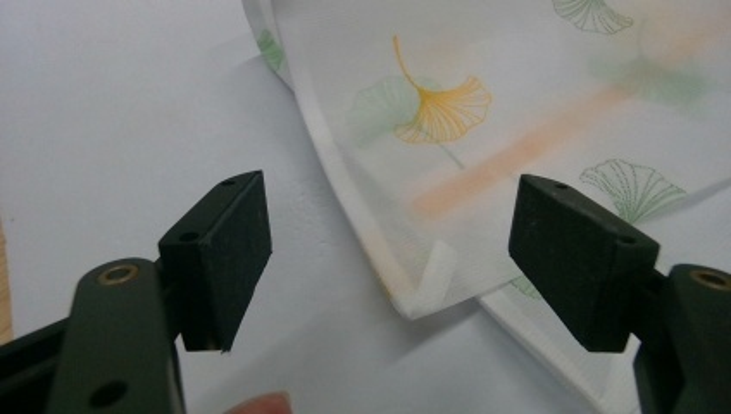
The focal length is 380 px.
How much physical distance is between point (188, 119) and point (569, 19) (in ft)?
0.728

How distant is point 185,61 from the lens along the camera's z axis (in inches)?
9.00

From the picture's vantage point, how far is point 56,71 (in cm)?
22.7

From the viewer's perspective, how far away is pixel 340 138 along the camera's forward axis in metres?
0.188

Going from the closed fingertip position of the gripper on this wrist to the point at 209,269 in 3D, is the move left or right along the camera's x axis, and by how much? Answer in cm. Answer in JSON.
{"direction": "left", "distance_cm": 3.4}

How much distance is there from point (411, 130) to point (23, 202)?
0.190m

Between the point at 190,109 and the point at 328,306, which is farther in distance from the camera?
the point at 190,109

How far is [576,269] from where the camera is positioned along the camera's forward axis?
8.0 cm

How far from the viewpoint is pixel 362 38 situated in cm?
19.0

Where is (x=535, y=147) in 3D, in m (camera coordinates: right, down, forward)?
(0.082, -0.029, 0.181)

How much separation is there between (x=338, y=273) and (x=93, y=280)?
0.094 metres

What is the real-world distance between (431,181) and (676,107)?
135mm

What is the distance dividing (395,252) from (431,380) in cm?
5.0

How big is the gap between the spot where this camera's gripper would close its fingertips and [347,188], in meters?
0.067

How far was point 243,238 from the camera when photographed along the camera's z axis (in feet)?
0.287

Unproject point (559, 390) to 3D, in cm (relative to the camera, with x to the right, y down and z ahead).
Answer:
(6.6, 6.2, 12.7)

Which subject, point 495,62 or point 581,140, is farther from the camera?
point 495,62

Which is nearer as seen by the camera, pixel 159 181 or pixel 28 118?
pixel 159 181

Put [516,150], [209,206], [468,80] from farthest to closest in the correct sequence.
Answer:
[468,80]
[516,150]
[209,206]

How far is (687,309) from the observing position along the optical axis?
6.0 centimetres

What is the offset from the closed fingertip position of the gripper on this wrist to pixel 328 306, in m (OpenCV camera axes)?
(-0.019, 0.043, 0.039)

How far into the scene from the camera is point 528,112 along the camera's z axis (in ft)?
0.631

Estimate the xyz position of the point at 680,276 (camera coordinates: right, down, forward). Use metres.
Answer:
(0.057, 0.013, 0.067)

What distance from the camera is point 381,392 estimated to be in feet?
0.426

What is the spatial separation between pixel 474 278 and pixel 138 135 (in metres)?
0.183

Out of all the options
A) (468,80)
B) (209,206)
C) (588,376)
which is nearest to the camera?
(209,206)

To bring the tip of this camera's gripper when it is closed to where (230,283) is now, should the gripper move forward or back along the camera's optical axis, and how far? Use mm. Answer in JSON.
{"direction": "back", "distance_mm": 28}
